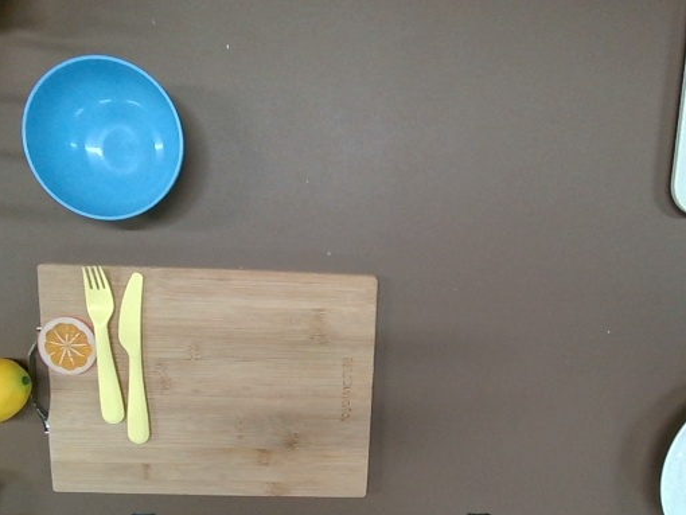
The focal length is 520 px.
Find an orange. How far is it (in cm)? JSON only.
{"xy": [65, 342], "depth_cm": 50.4}
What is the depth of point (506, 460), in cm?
57.2
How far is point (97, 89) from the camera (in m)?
0.454
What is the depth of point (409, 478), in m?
0.569
